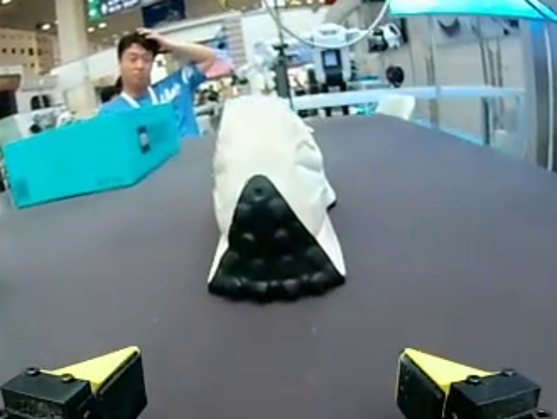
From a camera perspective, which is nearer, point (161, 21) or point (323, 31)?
point (323, 31)

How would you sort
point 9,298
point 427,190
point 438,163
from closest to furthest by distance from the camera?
point 9,298
point 427,190
point 438,163

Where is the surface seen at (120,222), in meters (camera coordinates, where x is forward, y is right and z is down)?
(0.421, -0.199, 0.015)

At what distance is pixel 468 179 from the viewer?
1.317 feet

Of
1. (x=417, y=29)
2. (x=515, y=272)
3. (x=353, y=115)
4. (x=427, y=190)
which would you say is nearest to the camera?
(x=515, y=272)

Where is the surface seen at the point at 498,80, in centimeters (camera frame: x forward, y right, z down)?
(312.4, 235.9, -139.6)

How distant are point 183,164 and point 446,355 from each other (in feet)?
2.19

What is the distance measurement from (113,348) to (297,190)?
0.480 feet

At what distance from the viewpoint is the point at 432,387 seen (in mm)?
77

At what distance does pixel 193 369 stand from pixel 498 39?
4.12 metres

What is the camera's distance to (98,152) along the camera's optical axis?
58.8 centimetres

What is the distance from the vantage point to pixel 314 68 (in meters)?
3.17

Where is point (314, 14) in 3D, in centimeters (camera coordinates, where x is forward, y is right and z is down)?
(563.2, 65.1, -344.8)

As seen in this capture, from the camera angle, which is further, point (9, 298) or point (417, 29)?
point (417, 29)

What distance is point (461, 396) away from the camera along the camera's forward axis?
65mm

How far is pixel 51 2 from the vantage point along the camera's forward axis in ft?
16.98

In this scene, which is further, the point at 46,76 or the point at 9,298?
the point at 46,76

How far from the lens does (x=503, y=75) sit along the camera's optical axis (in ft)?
9.91

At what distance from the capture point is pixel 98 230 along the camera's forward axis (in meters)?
0.40

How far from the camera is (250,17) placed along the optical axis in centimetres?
565.4

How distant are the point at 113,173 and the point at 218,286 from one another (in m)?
0.47

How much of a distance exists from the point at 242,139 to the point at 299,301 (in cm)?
10.5

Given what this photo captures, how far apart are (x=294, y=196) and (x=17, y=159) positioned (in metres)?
0.67
